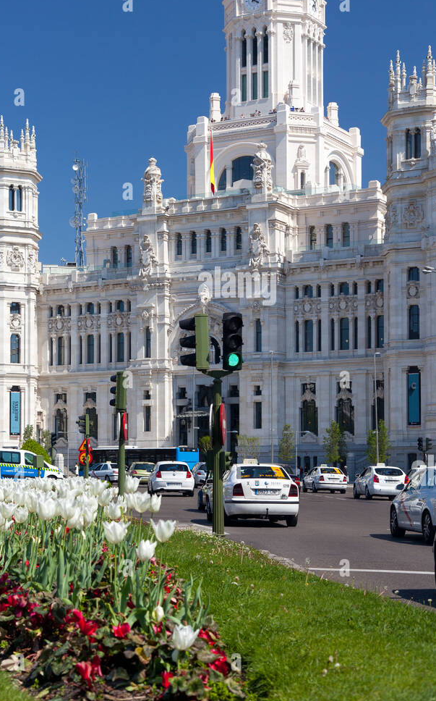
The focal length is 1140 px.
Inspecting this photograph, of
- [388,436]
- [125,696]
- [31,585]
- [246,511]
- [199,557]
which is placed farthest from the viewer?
[388,436]

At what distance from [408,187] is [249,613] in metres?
69.2

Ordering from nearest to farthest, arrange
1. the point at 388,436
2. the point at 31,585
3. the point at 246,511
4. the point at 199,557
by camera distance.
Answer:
1. the point at 31,585
2. the point at 199,557
3. the point at 246,511
4. the point at 388,436

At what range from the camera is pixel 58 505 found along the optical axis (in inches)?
408

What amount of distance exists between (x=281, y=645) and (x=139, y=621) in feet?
3.86

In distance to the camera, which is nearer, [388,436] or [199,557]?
[199,557]

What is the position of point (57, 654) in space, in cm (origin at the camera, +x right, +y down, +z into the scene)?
(-115, 217, 821)

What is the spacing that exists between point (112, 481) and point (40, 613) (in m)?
39.8

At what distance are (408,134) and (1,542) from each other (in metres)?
71.0

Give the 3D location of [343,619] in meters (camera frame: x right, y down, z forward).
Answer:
(1.11, 2.38, 10.14)

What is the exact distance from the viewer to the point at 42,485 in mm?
13703

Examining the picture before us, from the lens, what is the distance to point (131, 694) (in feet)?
25.4

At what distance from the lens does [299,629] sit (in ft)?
31.4

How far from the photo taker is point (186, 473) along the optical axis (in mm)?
53768

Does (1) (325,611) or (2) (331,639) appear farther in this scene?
(1) (325,611)

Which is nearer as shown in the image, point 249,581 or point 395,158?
point 249,581

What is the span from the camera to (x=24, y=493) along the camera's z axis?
11782 millimetres

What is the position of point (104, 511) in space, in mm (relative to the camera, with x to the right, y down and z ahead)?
(-1167, 1654, 11765)

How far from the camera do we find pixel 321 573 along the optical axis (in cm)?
1646

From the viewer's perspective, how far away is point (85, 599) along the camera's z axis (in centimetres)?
935

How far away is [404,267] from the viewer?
7836cm

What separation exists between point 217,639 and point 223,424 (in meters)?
11.5

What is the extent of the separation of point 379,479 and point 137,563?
4146 cm
